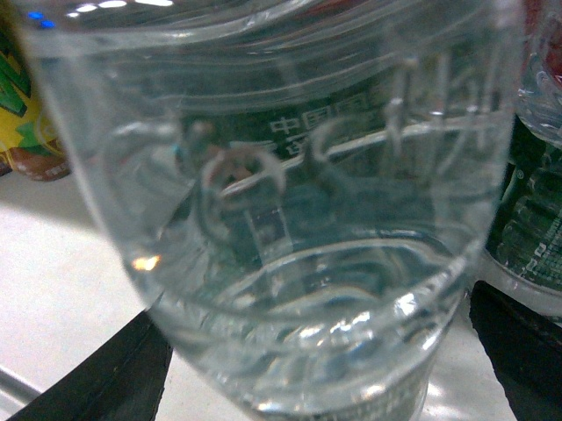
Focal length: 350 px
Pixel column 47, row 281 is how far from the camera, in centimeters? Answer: 24.8 cm
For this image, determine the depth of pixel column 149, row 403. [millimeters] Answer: 82 mm
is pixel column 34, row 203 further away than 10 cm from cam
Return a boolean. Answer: True
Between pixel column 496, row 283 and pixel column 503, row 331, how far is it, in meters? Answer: 0.062 m
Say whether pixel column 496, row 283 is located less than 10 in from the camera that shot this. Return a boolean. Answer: True
